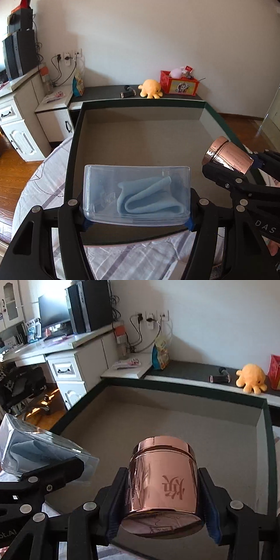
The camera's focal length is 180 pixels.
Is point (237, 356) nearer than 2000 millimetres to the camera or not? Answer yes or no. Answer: Yes.
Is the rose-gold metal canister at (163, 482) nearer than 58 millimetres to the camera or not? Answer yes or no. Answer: No.
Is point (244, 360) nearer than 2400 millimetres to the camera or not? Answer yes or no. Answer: Yes.
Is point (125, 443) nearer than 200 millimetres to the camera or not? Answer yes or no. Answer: No.
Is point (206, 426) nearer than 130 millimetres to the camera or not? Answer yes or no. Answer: No.
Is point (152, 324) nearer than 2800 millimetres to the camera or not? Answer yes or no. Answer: Yes.
